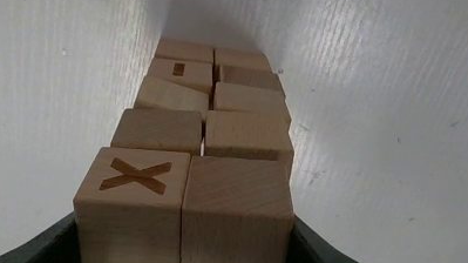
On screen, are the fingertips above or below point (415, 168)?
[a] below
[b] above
a
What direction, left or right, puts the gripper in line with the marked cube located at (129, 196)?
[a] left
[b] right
a
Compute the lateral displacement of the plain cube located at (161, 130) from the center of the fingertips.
Left 0.009 meters
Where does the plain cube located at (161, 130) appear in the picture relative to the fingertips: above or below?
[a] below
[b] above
b
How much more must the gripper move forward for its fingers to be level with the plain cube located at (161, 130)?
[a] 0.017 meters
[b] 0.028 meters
b
